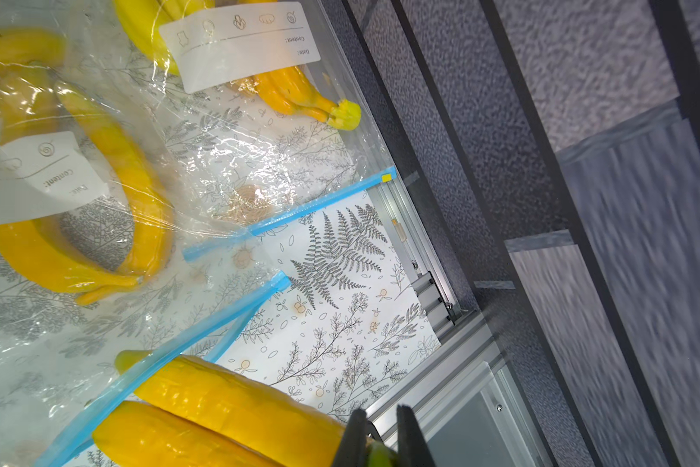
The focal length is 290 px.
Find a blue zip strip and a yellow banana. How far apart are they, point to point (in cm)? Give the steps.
Blue zip strip: pixel (199, 250), depth ≈ 30.6 cm
Yellow banana: pixel (147, 257), depth ≈ 28.8 cm
Difference across the image ≈ 4.1 cm
Depth difference = 30.6 − 28.8 = 1.8 cm
Total distance = √(difference across the image² + depth difference²) = √(4.1² + 1.8²) = 4.5 cm
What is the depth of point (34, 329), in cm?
25.5
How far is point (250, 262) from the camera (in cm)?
32.4
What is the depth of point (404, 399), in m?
0.383
